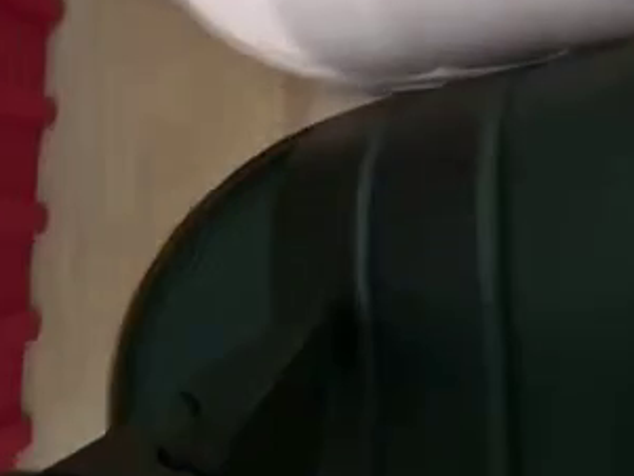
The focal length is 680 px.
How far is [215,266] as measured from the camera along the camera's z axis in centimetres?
14.6

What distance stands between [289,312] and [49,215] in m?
0.11

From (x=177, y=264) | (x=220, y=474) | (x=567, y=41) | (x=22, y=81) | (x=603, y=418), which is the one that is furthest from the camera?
(x=22, y=81)

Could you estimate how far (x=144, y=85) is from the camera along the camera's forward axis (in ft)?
0.63

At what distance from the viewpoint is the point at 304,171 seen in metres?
0.13

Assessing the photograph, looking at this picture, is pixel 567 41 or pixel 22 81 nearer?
pixel 567 41

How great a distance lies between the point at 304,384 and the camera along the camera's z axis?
9.3 cm

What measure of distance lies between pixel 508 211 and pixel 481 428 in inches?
1.28

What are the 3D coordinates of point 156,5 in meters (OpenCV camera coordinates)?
(-0.043, -0.064, 0.189)

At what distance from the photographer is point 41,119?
0.21 metres

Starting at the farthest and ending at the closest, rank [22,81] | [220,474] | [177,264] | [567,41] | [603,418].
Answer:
[22,81], [177,264], [567,41], [603,418], [220,474]

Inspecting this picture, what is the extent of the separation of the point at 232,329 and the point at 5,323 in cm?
9.2

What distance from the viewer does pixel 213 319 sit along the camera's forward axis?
0.15m

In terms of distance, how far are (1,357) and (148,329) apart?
0.07 metres

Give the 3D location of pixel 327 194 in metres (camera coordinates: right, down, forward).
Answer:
(0.002, -0.008, 0.122)

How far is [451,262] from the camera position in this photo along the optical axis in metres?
0.10

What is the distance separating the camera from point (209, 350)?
0.15m

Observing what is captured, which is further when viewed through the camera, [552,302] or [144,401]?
[144,401]

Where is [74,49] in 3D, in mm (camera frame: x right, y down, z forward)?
(-69, -55, 204)

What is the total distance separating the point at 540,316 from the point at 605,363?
0.01 meters

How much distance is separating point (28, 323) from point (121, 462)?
0.530 ft

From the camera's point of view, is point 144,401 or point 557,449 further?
point 144,401

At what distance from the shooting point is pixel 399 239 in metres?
0.11
